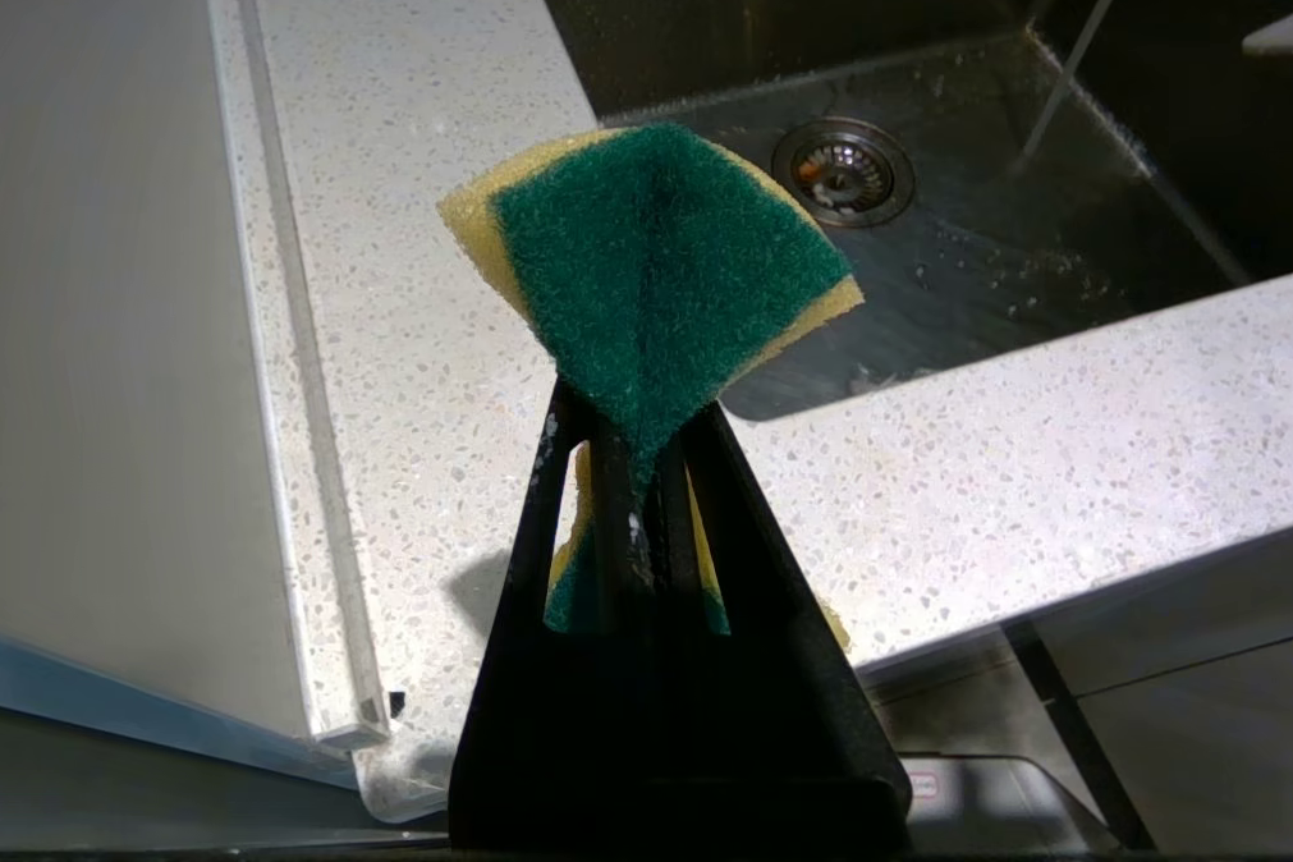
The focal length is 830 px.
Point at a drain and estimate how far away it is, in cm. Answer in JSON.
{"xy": [842, 169], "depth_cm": 69.9}
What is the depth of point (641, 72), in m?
0.69
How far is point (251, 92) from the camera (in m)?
0.42
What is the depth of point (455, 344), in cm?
35.4
